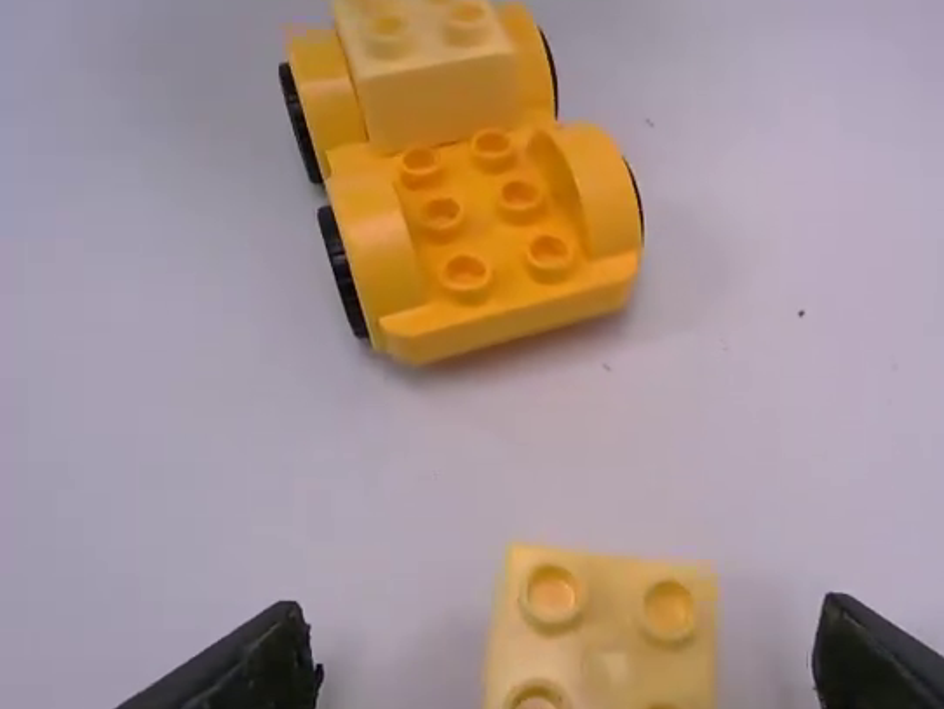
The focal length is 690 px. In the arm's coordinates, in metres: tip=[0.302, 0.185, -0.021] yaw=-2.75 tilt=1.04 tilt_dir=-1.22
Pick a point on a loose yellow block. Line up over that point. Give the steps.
Loose yellow block: at (601, 664)
Spot straight below the gripper: (564, 636)
Gap right in the picture: about 0.005 m
Gap up in the picture: about -0.004 m
Picture right, in the arm's axes = (cos(yaw), sin(yaw)) = (cos(-2.75), sin(-2.75)) = (-0.924, -0.382)
Picture up, in the arm's axes = (-sin(yaw), cos(yaw)) = (0.382, -0.924)
Move = gap right * picture right + gap up * picture up = 0.005 * (-0.924, -0.382) + (-0.004) * (0.382, -0.924) = (-0.006, 0.002) m
New position = tip + move = (0.302, 0.185) + (-0.006, 0.002) = (0.296, 0.187) m
Distance to move = sqrt((-0.006)^2 + 0.002^2) = 0.006 m
Lined up before the move (within 0.02 m)? 0.006 < 0.02, so yes
